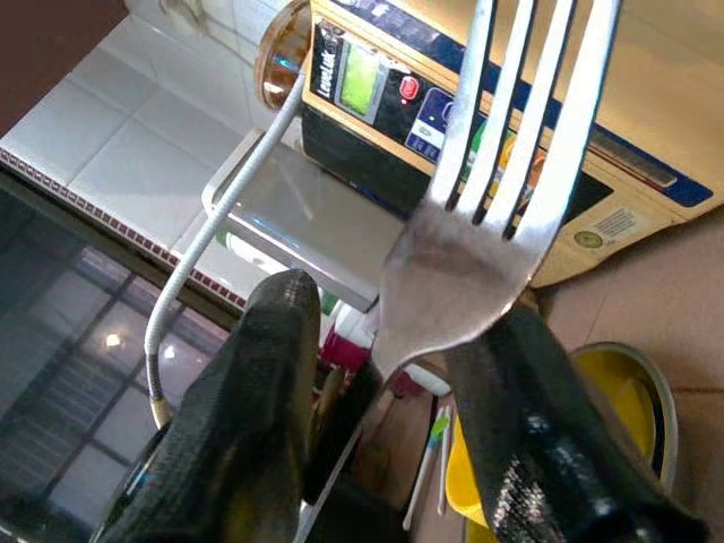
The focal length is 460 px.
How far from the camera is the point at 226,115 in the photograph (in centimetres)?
96.1

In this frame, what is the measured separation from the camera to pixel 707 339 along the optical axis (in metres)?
0.22

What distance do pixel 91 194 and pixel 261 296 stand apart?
0.99 meters

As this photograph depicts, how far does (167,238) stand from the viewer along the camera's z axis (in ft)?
2.97

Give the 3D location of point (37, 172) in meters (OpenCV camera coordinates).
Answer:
(-0.660, -0.195, 0.923)

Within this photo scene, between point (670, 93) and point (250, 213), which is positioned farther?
point (250, 213)

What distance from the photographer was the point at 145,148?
0.94m

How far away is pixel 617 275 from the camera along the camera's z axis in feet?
1.11

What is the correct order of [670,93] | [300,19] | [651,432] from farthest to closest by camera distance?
[300,19]
[670,93]
[651,432]

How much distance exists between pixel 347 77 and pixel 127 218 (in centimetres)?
75.3

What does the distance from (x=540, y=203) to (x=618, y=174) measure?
22.0 cm

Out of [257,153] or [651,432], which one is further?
[257,153]

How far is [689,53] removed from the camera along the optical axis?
24.3cm

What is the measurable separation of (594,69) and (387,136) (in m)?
0.28

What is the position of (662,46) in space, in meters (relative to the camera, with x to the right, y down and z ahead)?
(0.163, -0.119, 0.242)

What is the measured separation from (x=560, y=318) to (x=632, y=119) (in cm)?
20.3

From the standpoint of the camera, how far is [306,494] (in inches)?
3.05

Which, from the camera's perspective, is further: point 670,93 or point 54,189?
point 54,189

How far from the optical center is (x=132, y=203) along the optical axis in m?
0.92

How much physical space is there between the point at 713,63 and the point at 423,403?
1.642ft

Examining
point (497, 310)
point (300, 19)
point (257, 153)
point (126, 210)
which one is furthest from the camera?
point (126, 210)

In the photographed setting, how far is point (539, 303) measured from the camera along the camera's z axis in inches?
16.49

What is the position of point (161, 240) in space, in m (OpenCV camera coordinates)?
(-0.398, -0.054, 0.905)
